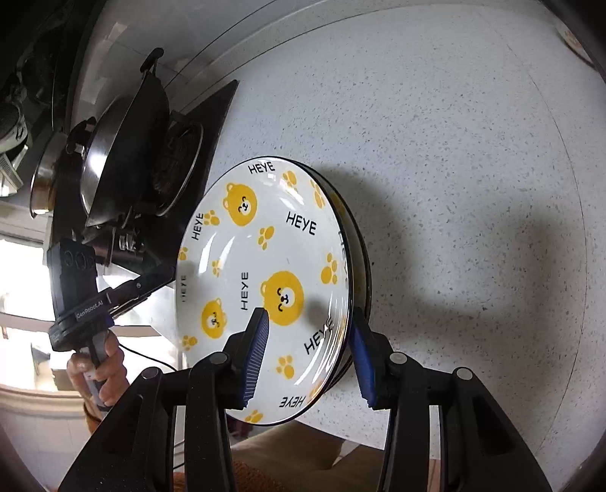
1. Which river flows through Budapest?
The Danube
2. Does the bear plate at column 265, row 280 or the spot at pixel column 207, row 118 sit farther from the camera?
The spot at pixel column 207, row 118.
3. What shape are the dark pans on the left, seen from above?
Round
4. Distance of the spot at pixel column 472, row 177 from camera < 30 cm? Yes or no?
Yes.
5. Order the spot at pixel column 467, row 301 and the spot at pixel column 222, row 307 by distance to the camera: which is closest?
The spot at pixel column 467, row 301.
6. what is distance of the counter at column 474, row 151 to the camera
13.7 cm.
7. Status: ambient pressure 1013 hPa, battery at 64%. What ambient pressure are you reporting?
The ambient pressure is 1013 hPa.
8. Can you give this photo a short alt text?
Bear-patterned plate on a speckled counter
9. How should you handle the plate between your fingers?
Grip the rim gently, don't drop it
